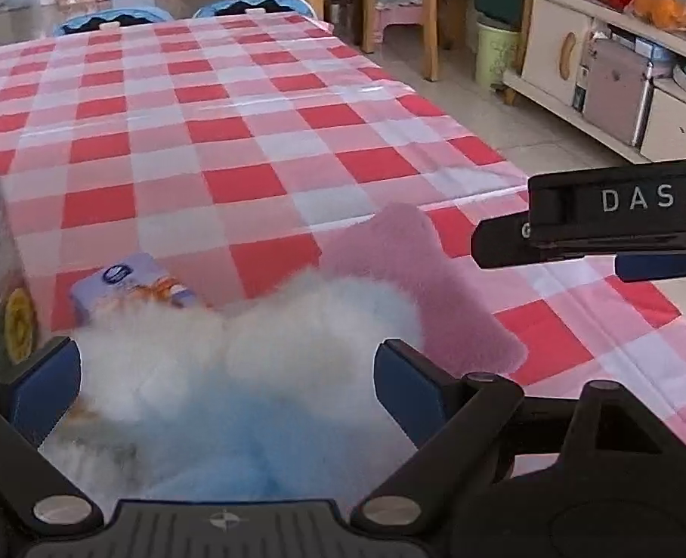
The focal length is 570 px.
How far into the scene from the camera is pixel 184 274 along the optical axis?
32.1cm

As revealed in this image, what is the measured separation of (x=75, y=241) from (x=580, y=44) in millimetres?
1498

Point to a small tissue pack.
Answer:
(140,296)

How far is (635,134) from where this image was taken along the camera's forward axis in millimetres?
1294

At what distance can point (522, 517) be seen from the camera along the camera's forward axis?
0.06m

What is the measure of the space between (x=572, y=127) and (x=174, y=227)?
1616 mm

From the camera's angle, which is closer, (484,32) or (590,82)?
(590,82)

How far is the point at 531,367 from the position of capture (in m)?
0.28

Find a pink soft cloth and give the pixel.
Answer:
(421,284)

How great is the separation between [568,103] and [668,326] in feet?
4.59

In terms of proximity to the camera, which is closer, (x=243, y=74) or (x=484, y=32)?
(x=243, y=74)

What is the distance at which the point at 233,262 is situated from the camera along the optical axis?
333 millimetres

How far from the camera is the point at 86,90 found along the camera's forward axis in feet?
1.88

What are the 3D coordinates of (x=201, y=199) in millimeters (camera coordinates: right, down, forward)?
(-100, -57, 389)

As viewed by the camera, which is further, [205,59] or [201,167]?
[205,59]

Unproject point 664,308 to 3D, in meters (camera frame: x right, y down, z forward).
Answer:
(0.206, 0.024, 0.315)

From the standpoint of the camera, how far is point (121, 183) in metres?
0.40

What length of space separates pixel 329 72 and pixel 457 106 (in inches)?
48.15

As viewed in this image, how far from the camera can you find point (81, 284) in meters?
0.29
